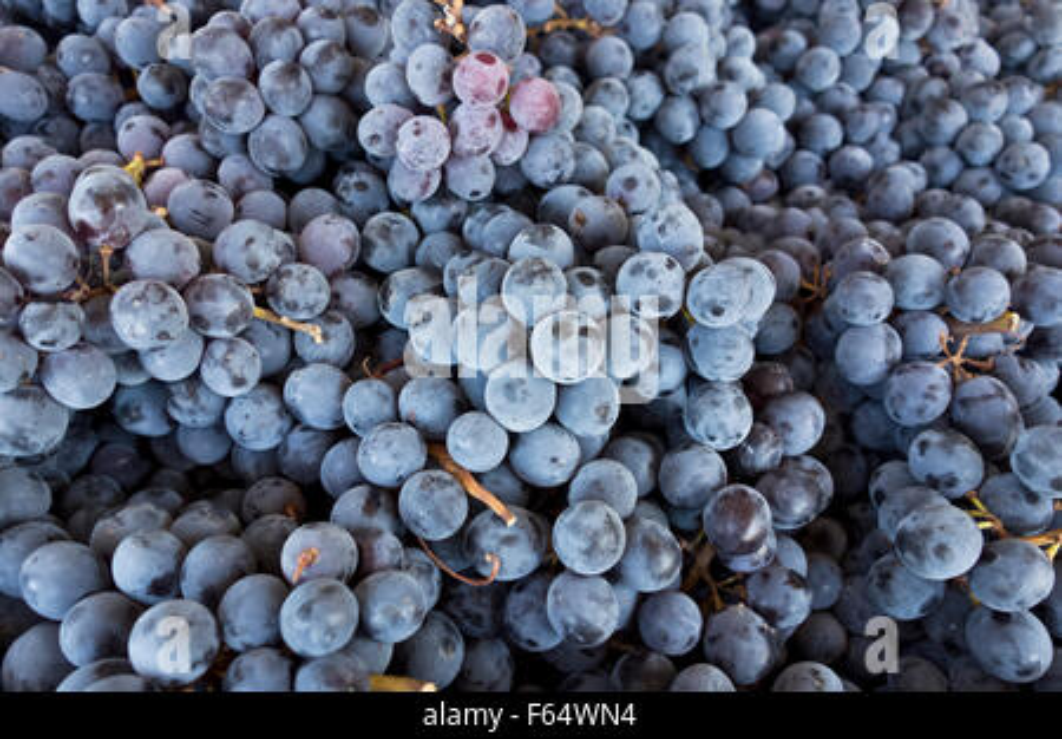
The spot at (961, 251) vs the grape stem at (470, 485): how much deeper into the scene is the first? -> about 4.5 centimeters
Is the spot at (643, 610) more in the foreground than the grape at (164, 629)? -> no
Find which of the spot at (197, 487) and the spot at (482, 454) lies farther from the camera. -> the spot at (197, 487)
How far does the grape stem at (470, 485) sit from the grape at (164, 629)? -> about 5.7 centimeters
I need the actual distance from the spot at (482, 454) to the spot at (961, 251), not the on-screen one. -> about 12.0 centimeters
